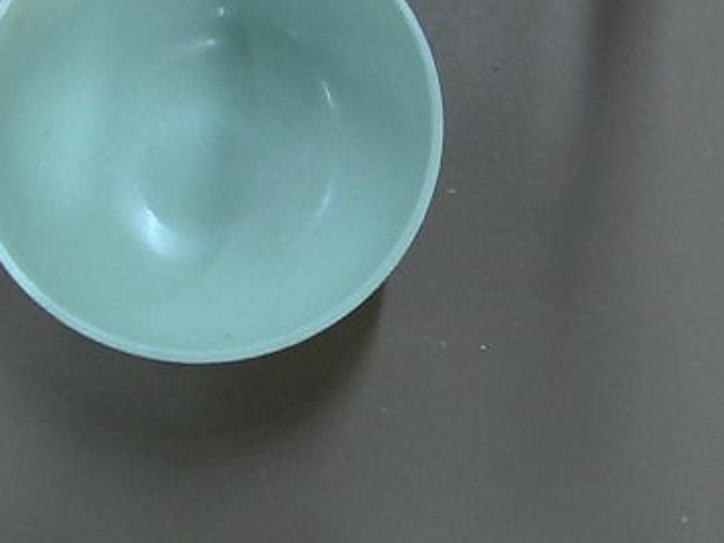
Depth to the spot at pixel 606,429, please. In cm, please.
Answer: Somewhere near 31.4 centimetres.
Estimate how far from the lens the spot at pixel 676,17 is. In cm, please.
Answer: Close to 33.1 centimetres.
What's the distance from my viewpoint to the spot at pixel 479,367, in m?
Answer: 0.312 metres from the camera.
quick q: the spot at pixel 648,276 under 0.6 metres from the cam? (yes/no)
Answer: yes
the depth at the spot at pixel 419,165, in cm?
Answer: Maybe 26.5 centimetres.
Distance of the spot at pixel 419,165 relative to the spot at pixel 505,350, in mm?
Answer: I get 80 millimetres.
